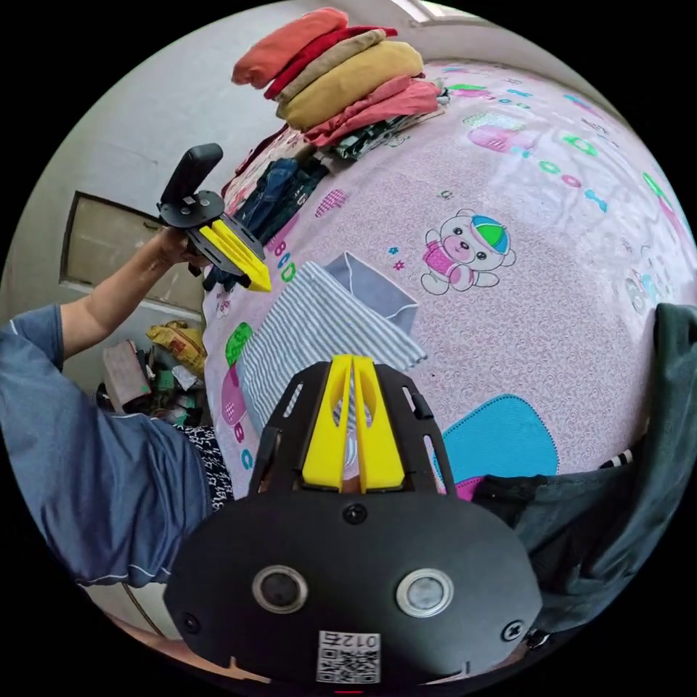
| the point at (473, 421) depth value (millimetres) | 198 |
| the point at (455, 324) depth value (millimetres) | 224 |
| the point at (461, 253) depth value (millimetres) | 231 |
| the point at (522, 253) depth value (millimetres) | 186 |
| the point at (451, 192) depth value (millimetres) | 245 |
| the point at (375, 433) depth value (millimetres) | 73 |
